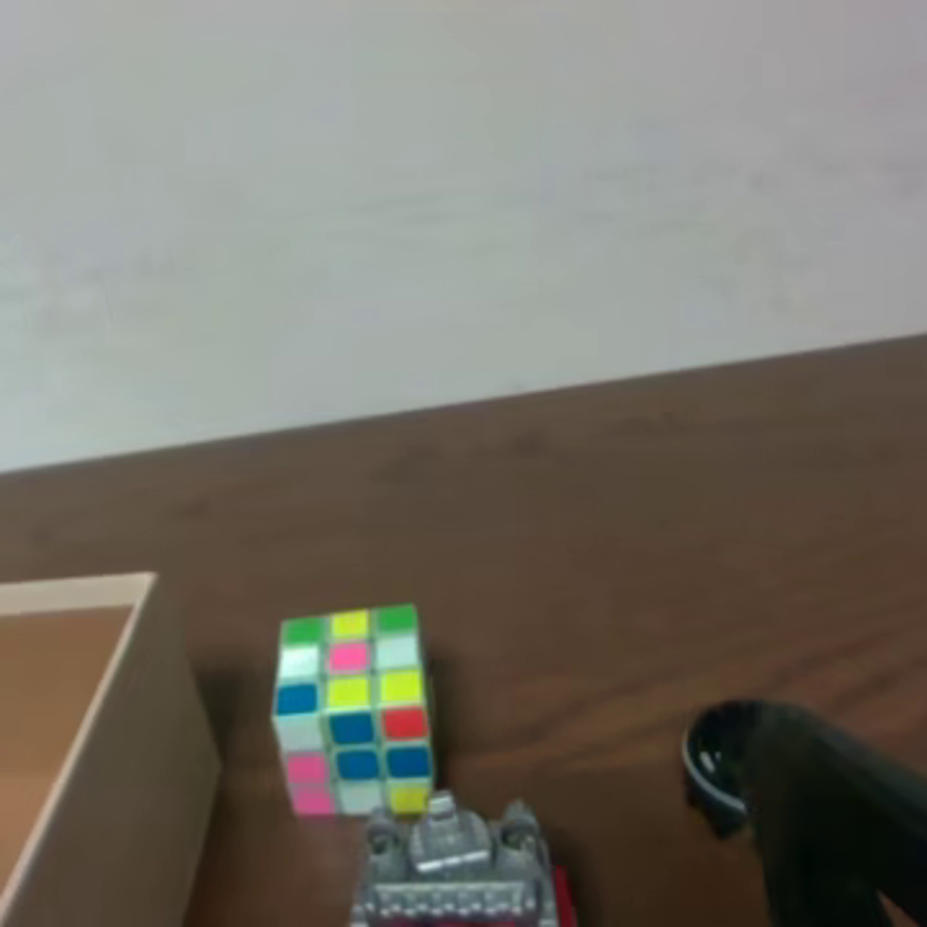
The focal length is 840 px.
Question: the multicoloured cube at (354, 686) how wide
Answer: roughly 5.4 cm

